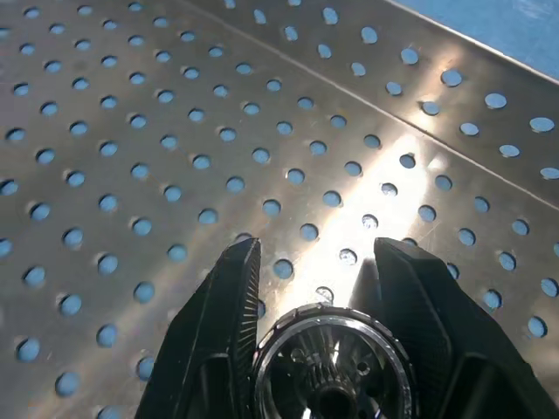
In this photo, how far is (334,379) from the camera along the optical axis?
7.3cm

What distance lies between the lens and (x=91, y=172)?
0.125m

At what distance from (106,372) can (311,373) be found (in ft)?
0.206

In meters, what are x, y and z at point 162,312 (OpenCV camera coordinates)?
(-0.035, 0.032, 0.107)

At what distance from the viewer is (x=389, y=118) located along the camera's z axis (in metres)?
0.137

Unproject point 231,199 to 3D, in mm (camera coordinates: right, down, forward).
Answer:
(-15, -3, 122)

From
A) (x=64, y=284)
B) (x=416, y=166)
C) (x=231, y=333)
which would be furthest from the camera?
(x=416, y=166)

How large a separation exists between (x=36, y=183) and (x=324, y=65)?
0.120 meters

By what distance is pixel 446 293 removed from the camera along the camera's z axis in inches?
2.72

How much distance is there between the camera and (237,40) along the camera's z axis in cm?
15.1

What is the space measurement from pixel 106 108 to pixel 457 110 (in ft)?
0.448

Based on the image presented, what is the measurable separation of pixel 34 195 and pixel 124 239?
1.48 inches

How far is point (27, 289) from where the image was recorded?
10.8cm

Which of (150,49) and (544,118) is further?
(150,49)

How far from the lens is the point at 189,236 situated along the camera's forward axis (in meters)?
0.117

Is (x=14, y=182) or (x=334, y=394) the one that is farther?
(x=14, y=182)

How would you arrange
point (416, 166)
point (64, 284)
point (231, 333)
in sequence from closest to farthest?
point (231, 333)
point (64, 284)
point (416, 166)

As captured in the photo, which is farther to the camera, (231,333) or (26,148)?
(26,148)

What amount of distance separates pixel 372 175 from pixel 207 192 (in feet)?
0.198

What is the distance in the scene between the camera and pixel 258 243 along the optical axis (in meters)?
0.095

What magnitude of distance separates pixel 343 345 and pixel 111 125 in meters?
0.115

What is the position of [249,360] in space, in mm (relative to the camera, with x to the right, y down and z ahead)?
(-6, 34, 77)

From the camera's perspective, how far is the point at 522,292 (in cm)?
11.1
